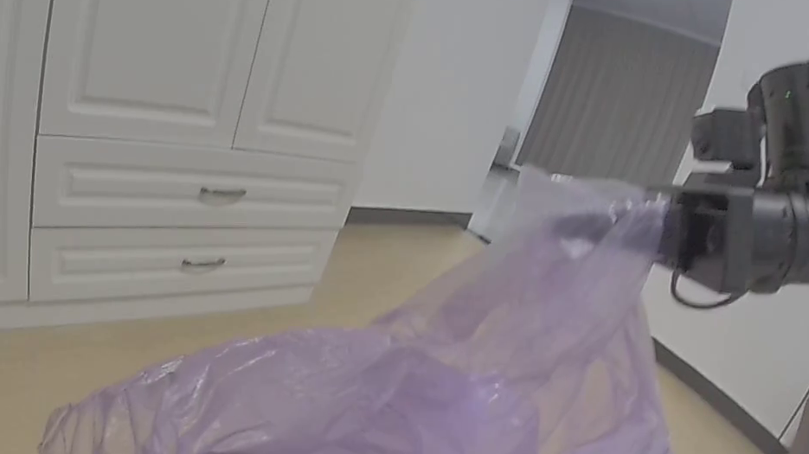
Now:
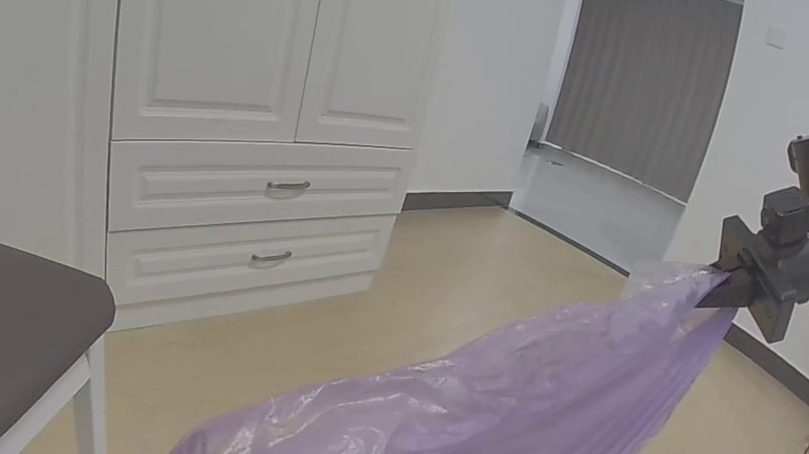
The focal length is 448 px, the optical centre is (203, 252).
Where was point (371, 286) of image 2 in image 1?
[310, 299]
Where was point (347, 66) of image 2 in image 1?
[292, 74]
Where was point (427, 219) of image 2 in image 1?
[378, 234]
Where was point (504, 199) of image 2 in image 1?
[463, 220]
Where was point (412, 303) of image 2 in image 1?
[350, 319]
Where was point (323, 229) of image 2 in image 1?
[259, 239]
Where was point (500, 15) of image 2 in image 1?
[471, 37]
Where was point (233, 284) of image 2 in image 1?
[162, 287]
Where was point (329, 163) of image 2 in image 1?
[267, 173]
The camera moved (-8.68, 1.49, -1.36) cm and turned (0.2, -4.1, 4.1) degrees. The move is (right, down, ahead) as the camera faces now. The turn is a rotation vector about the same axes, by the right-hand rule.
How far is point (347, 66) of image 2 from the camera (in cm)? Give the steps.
Match in image 1: (292, 74)
Lens distortion: too large to triangulate
Depth by eye ~ 90.3 cm
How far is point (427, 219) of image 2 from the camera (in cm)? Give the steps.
Match in image 1: (378, 234)
Lens distortion: too large to triangulate
Depth by eye ~ 196.8 cm
